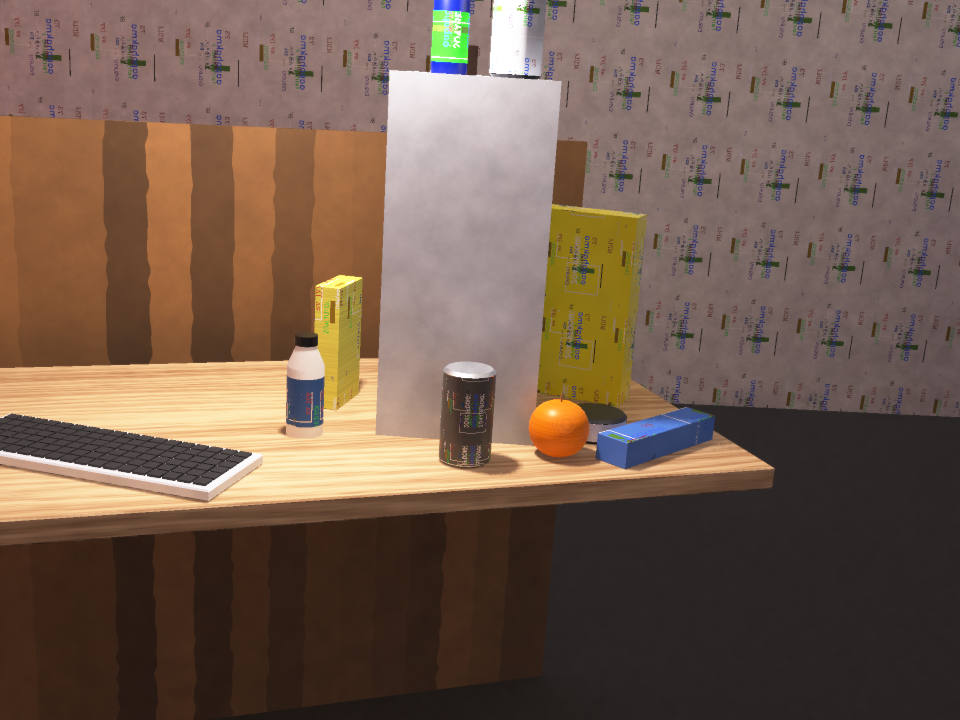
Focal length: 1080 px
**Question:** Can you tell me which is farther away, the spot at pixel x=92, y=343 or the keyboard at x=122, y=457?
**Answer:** the spot at pixel x=92, y=343

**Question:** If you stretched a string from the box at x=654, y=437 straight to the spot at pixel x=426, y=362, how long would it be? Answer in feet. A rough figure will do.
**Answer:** 1 ft

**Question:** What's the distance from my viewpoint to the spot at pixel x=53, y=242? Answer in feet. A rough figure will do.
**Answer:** 6 ft

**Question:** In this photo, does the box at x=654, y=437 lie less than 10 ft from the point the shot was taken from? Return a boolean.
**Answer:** true

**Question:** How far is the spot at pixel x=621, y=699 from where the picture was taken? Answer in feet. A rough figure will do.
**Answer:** 7 ft

